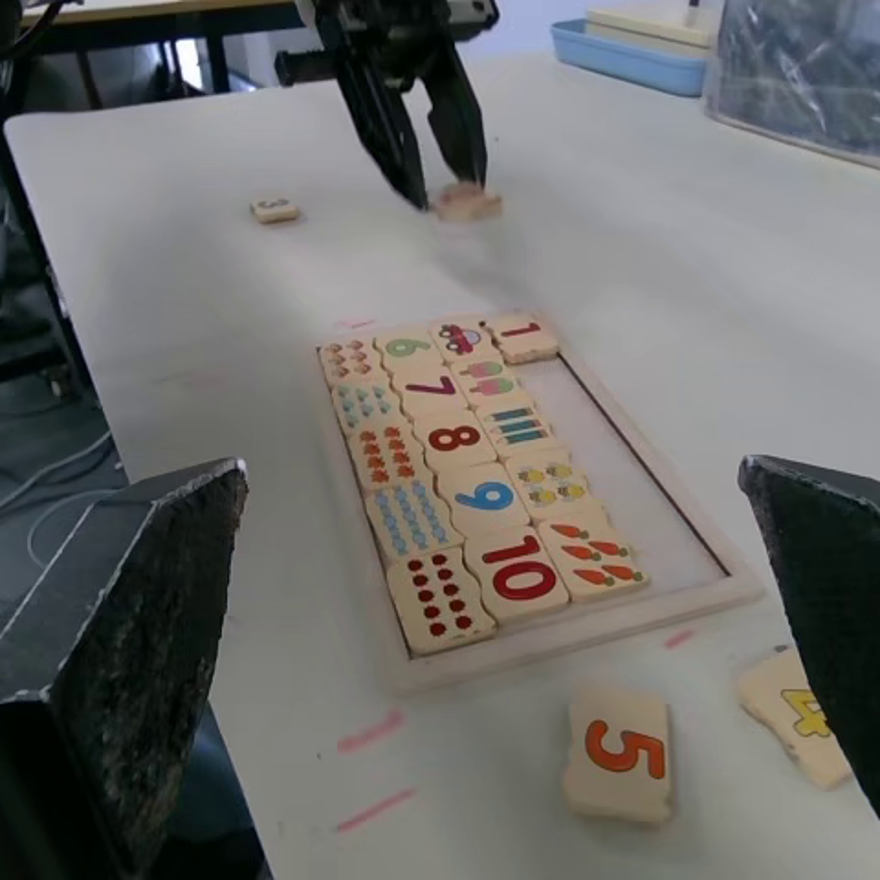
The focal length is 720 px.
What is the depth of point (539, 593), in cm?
23.5
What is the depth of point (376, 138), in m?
0.333
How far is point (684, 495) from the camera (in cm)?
27.2
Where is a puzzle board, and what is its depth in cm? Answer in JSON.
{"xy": [451, 512], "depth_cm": 26.5}
